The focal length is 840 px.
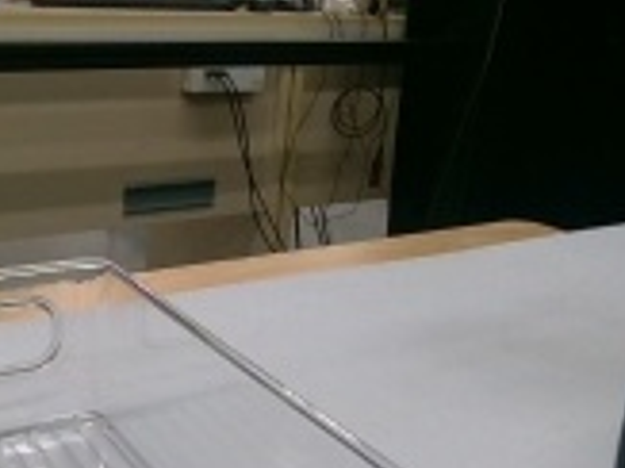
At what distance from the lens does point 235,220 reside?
1.855m

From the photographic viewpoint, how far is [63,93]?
1.508 metres

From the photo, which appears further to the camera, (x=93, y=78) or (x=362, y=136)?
(x=362, y=136)

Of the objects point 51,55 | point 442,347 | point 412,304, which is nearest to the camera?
point 442,347

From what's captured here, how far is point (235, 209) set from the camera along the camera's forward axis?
1.832 m

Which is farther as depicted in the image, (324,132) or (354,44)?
(324,132)

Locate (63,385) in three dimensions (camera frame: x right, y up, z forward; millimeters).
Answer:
(-107, -65, 343)

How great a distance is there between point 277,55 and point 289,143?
49.1 centimetres

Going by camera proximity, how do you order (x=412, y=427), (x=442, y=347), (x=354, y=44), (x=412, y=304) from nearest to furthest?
(x=412, y=427) < (x=442, y=347) < (x=412, y=304) < (x=354, y=44)

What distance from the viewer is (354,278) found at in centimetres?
58.2

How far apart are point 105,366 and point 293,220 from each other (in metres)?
1.581

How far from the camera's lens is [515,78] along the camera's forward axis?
166.2cm

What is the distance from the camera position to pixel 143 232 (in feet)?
6.065

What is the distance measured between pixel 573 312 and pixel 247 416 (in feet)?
1.130

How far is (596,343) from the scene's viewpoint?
511 millimetres

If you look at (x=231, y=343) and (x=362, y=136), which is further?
(x=362, y=136)

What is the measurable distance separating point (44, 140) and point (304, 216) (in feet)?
2.191

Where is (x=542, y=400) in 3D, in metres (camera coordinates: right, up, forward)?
(0.109, -0.083, 0.435)

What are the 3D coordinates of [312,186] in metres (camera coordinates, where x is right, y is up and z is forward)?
(-0.009, 0.107, 1.944)

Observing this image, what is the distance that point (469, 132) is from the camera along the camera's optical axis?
5.452ft

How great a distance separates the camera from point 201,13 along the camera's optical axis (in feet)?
5.542

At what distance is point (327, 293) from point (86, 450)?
247 mm

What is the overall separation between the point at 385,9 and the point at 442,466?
1707 mm
